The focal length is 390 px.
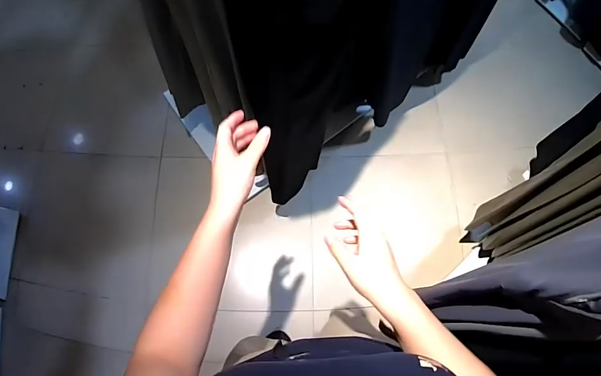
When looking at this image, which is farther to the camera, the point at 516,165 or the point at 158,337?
the point at 516,165

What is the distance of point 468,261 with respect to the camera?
1.427 meters

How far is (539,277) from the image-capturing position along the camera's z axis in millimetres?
442

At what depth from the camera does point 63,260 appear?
1.303 metres

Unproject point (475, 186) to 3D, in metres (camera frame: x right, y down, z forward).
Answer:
(0.731, 0.025, 1.524)

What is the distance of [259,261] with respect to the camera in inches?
55.79

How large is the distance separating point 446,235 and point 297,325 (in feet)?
2.154

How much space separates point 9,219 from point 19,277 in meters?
0.254

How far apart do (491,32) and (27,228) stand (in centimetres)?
243.6

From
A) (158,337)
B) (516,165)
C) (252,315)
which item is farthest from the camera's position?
(516,165)

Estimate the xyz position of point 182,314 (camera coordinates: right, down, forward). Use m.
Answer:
(-0.129, 0.149, 0.416)

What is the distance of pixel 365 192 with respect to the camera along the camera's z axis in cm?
148.3

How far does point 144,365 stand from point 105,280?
1.138 m

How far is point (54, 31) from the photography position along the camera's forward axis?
1.542 m

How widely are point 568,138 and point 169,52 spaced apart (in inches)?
66.27

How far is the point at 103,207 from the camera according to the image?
143.5 centimetres

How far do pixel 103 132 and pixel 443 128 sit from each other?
1591mm

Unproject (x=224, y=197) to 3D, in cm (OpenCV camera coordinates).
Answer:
(-9.0, 1.3, 46.2)

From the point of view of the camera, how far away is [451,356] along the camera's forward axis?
1.319 feet

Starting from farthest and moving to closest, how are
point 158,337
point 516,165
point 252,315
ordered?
point 516,165 → point 252,315 → point 158,337

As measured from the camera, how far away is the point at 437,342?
16.21 inches

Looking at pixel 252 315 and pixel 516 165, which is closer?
pixel 252 315

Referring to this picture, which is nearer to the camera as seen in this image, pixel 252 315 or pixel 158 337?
pixel 158 337
